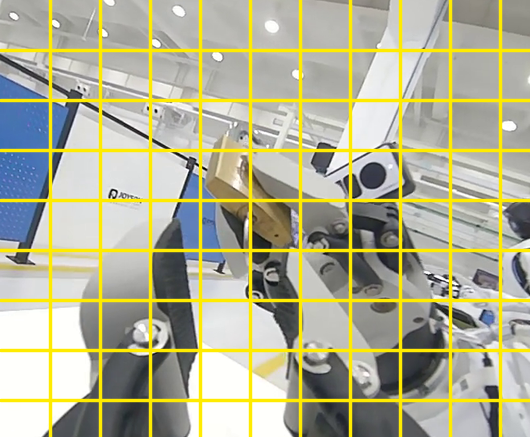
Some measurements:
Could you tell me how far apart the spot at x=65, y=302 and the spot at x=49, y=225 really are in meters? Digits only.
0.74

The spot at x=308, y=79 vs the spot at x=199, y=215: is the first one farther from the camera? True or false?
True.

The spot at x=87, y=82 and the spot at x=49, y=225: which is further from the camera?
spot at x=87, y=82

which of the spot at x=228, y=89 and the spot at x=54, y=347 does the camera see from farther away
spot at x=228, y=89

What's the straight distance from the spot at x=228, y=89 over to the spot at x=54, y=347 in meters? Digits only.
6.53

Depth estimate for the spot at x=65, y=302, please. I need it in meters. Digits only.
2.12

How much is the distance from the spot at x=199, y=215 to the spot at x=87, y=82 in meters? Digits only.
4.38

